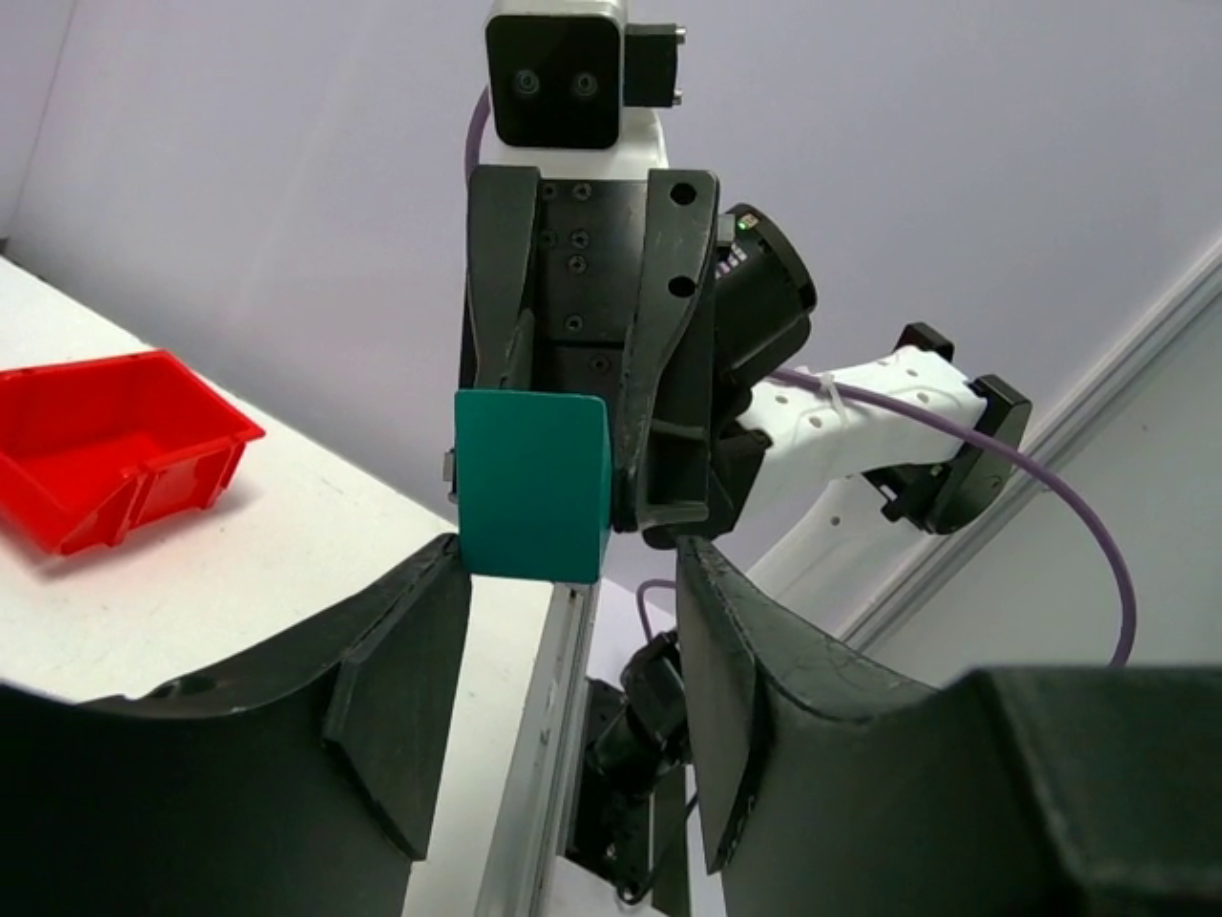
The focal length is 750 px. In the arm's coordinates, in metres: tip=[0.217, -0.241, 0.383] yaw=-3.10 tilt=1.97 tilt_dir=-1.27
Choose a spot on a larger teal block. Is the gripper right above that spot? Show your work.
Larger teal block: pixel (531, 449)
Spot straight below the gripper: (569, 549)
Gap right in the image ≈ -0.019 m
Gap up in the image ≈ -0.015 m (measured parallel to the ground, though from here the point appears above the landing spot)
Image right, in the arm's axes = (cos(yaw), sin(yaw)) = (cos(-3.10), sin(-3.10)) = (-0.999, -0.042)
Image up, in the arm's axes = (-sin(yaw), cos(yaw)) = (0.042, -0.999)
Move = gap right × image right + gap up × image up = -0.019 × (-0.999, -0.042) + (-0.015) × (0.042, -0.999) = (0.018, 0.016) m
New position = tip + move = (0.217, -0.241) + (0.018, 0.016) = (0.235, -0.225) m
Distance to move = √(0.018² + 0.016²) = 0.024 m
Lined up (within 0.02 m)? 0.024 ≥ 0.02, so no
